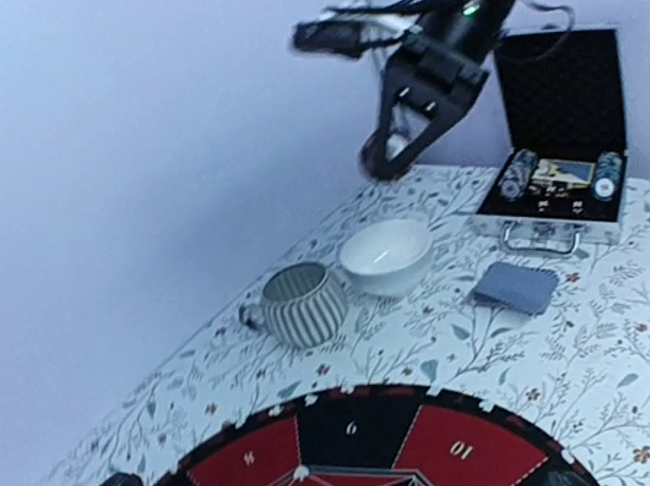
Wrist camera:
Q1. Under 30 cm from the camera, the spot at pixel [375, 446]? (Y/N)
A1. N

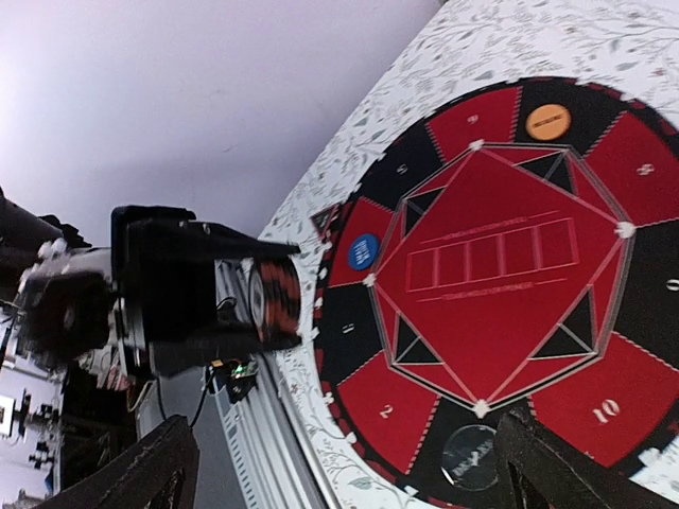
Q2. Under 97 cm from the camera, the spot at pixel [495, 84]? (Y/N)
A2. Y

